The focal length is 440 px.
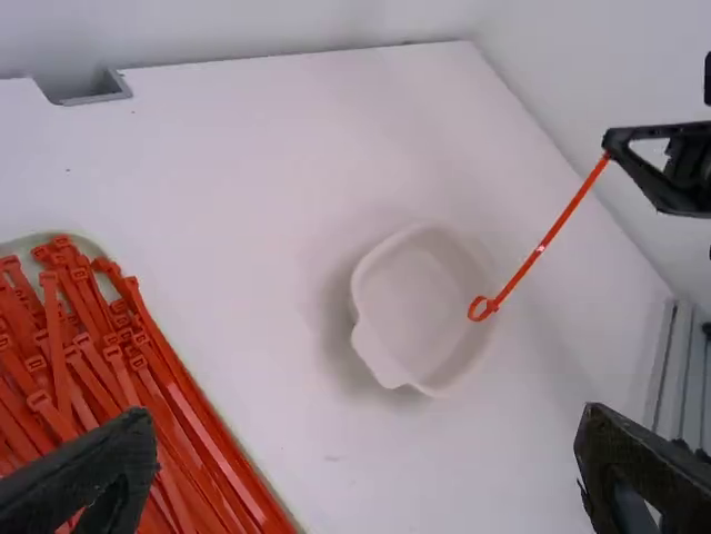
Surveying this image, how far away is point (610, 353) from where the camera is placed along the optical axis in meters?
0.631

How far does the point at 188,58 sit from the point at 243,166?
0.492 ft

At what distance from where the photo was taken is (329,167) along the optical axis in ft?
1.577

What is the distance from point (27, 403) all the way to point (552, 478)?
1.493ft

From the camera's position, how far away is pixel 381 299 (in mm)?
426

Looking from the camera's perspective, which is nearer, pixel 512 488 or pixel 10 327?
pixel 10 327

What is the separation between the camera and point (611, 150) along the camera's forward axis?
32.2cm

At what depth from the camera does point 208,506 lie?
0.257 meters

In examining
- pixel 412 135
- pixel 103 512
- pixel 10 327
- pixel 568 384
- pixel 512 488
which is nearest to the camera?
pixel 103 512

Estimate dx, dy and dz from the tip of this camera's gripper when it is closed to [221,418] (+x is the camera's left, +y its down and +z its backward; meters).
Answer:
(0.095, 0.063, -0.190)

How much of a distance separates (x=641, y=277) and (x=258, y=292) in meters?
0.787

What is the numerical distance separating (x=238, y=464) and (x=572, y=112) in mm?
902

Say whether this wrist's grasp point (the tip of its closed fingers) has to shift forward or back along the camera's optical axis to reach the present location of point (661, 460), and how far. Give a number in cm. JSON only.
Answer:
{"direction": "back", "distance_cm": 2.6}

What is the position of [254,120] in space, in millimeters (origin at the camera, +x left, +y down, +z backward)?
(115, -157, -451)

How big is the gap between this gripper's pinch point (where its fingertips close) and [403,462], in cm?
29.4

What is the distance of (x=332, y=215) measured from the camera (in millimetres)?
449

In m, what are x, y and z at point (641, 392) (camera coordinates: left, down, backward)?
(-0.406, 0.177, -0.630)

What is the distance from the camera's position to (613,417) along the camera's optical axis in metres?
0.083

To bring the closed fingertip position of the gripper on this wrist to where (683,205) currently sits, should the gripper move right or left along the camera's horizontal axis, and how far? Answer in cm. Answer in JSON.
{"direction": "right", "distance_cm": 23.2}

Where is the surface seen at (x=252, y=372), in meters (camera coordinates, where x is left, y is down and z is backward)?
(0.084, 0.076, -0.325)

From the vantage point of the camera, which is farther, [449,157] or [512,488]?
[449,157]

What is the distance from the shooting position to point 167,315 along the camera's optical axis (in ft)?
1.015

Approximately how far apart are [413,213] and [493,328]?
168 millimetres

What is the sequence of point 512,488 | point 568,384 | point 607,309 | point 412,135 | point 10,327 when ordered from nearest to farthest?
1. point 10,327
2. point 512,488
3. point 568,384
4. point 412,135
5. point 607,309

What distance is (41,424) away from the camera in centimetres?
22.7

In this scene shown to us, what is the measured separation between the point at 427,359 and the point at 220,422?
0.685ft

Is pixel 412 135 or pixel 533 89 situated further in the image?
pixel 533 89
